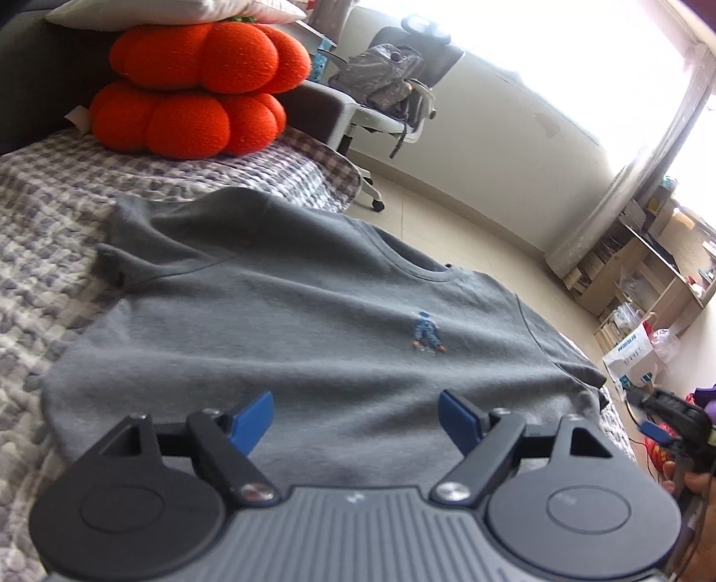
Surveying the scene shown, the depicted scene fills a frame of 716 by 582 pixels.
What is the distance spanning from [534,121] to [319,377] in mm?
2374

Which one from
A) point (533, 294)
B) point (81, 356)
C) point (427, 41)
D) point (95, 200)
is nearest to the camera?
point (81, 356)

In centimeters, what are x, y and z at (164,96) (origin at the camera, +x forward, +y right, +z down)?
(35.8, -28.2, -32.6)

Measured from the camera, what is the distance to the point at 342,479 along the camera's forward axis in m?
0.162

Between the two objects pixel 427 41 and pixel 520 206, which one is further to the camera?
pixel 520 206

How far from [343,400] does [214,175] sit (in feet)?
1.229

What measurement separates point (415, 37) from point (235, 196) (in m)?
1.736

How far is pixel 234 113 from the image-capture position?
1.408 ft

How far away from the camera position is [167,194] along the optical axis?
1.080 feet

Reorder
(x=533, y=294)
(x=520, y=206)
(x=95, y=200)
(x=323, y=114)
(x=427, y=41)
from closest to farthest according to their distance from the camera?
(x=95, y=200) < (x=323, y=114) < (x=427, y=41) < (x=533, y=294) < (x=520, y=206)

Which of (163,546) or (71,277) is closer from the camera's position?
(163,546)

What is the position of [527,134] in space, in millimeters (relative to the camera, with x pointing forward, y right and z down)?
(1798, 1163, -1221)

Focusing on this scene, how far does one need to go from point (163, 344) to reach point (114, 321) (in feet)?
0.131

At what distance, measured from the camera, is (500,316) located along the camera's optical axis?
390 millimetres

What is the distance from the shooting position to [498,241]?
7.108ft

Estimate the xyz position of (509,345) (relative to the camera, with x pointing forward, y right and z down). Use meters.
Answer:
(0.345, 0.172, 0.034)

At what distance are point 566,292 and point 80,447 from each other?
264.2cm

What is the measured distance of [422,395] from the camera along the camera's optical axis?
9.15 inches

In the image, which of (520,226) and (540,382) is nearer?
(540,382)

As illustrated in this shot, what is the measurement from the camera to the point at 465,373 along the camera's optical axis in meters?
0.276

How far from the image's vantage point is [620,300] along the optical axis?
5.993 feet

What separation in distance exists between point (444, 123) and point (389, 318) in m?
2.098

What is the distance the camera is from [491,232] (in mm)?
2237
